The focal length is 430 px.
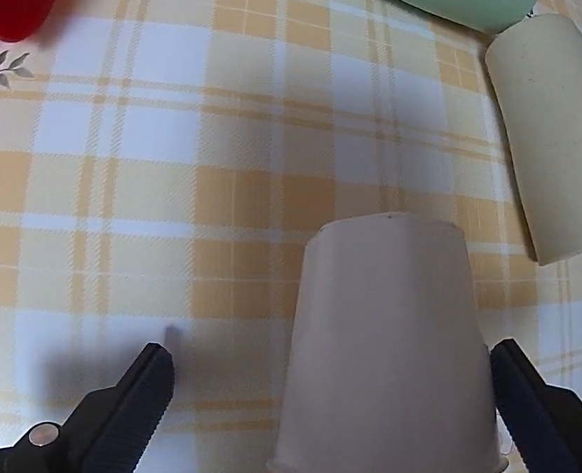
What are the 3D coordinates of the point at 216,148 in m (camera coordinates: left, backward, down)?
(0.025, -0.142, -0.029)

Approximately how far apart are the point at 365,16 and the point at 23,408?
0.663 ft

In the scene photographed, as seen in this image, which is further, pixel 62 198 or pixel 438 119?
pixel 438 119

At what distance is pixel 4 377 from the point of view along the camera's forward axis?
106mm

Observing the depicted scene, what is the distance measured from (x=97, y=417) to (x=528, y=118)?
0.598 ft

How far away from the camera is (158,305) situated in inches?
4.98

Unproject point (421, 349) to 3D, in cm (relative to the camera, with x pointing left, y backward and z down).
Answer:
(-2.6, -8.2, 2.3)

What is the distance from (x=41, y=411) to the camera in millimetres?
108

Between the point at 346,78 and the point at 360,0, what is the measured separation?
0.156ft

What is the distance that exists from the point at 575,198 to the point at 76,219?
17.5 centimetres

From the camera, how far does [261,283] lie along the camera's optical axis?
139 millimetres

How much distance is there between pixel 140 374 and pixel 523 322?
16.3cm

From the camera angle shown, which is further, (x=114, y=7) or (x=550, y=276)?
(x=550, y=276)

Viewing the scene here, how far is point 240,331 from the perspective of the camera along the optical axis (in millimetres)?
134

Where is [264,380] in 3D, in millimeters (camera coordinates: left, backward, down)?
(9, -133, 46)

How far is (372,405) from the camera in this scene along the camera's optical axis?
0.077 m

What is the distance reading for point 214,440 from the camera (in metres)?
0.124

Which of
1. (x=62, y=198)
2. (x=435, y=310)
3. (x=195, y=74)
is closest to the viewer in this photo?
(x=435, y=310)

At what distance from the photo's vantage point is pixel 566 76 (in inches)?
5.68

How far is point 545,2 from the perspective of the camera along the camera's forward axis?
0.242 m

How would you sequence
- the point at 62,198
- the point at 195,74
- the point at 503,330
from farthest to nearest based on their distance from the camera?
the point at 503,330, the point at 195,74, the point at 62,198

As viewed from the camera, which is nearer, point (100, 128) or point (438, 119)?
point (100, 128)

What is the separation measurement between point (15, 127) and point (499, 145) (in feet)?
0.672
